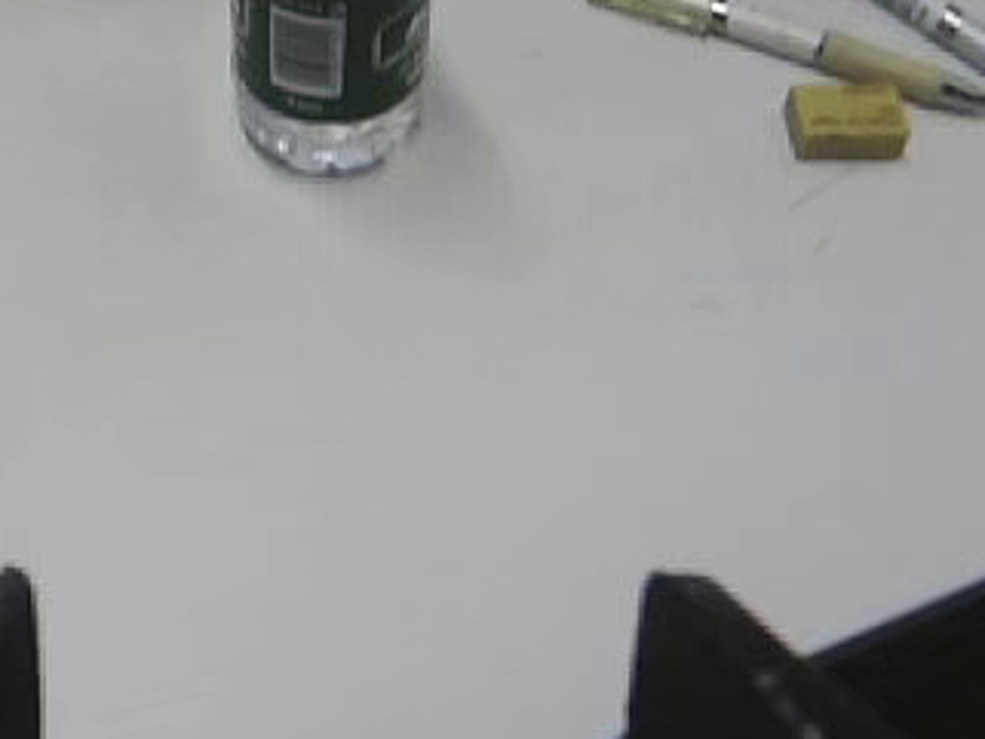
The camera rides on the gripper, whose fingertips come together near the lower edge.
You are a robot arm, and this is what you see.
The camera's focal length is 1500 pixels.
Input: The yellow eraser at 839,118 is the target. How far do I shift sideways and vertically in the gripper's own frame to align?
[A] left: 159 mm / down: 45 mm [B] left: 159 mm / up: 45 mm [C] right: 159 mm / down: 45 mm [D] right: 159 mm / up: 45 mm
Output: C
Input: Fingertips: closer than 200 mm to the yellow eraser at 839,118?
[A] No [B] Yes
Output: A
